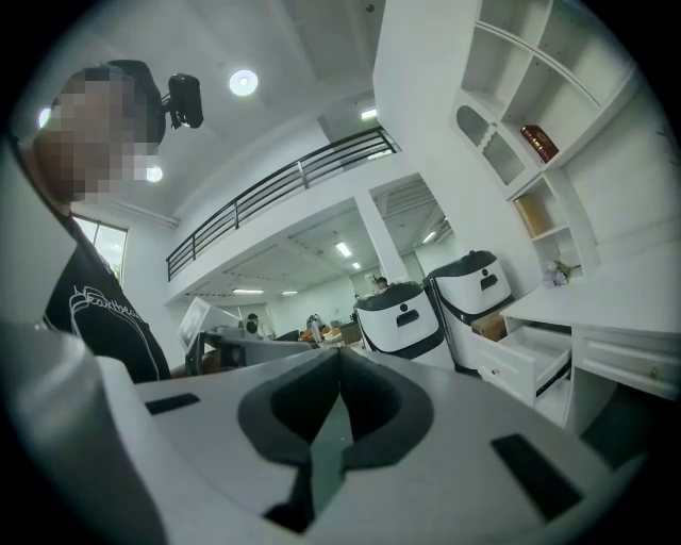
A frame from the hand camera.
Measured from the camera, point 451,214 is 63.5in away.
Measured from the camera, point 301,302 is 253.1in away.
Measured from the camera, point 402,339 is 38.9in away.
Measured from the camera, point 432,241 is 237.9in away.
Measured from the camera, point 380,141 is 91.9in away.
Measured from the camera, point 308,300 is 251.6in away.
